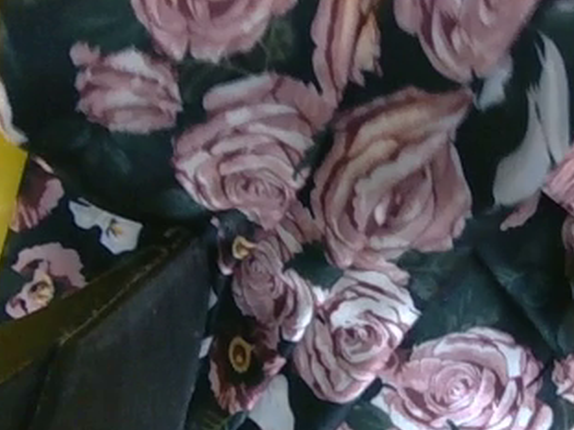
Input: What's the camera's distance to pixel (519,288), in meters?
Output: approx. 0.134 meters
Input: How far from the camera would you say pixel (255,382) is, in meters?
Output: approx. 0.142 meters
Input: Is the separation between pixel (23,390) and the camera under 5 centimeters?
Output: no
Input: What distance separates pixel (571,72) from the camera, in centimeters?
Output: approx. 10.3 centimeters
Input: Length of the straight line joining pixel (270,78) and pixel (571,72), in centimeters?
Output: approx. 4.1 centimeters
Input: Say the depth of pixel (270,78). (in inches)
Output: approx. 4.3 inches
